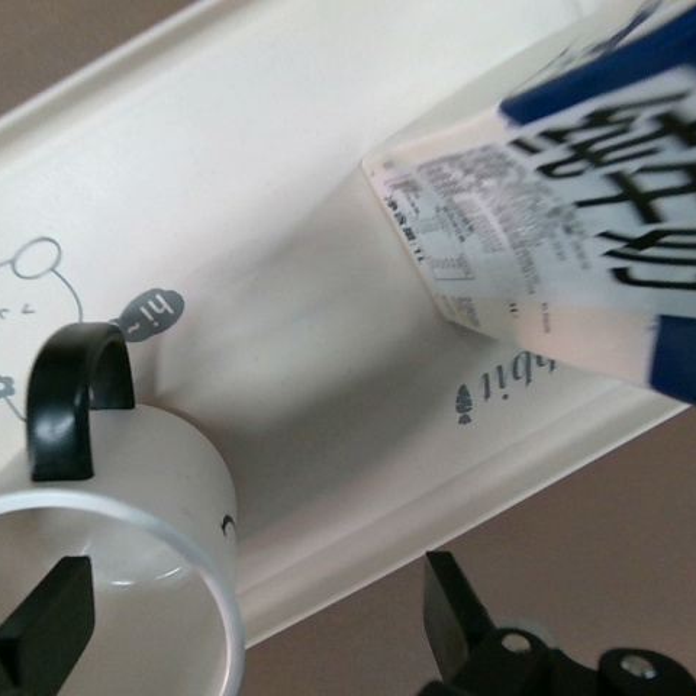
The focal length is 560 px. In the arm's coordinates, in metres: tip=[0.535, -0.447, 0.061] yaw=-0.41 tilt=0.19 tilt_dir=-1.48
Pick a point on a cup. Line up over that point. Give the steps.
Cup: at (150, 515)
Spot straight below the gripper: (257, 464)
Error right in the image ~ -0.028 m
Error up in the image ~ 0.028 m (measured in the arm's xy plane; from this camera angle, the point appears below the landing spot)
Image right, in the arm's axes = (cos(yaw), sin(yaw)) = (cos(-0.41), sin(-0.41)) = (0.917, -0.399)
Image up, in the arm's axes = (-sin(yaw), cos(yaw)) = (0.399, 0.917)
Move = error right * image right + error up * image up = -0.028 * (0.917, -0.399) + 0.028 * (0.399, 0.917) = (-0.015, 0.037) m
Target = tip + move = (0.535, -0.447) + (-0.015, 0.037) = (0.520, -0.410) m
Distance to move = sqrt((-0.015)**2 + 0.037**2) = 0.040 m
Lined up to begin with (within 0.02 m)? 0.040 >= 0.02, so no
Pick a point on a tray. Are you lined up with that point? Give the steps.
Tray: at (179, 195)
Spot straight below the gripper: (257, 464)
Error right in the image ~ -0.025 m
Error up in the image ~ 0.107 m
Image right, in the arm's axes = (cos(yaw), sin(yaw)) = (cos(-0.41), sin(-0.41)) = (0.917, -0.399)
Image up, in the arm's axes = (-sin(yaw), cos(yaw)) = (0.399, 0.917)
Move = error right * image right + error up * image up = -0.025 * (0.917, -0.399) + 0.107 * (0.399, 0.917) = (0.020, 0.108) m
Target = tip + move = (0.535, -0.447) + (0.020, 0.108) = (0.555, -0.339) m
Distance to move = sqrt(0.020**2 + 0.108**2) = 0.110 m
Lined up (within 0.02 m)? 0.110 >= 0.02, so no
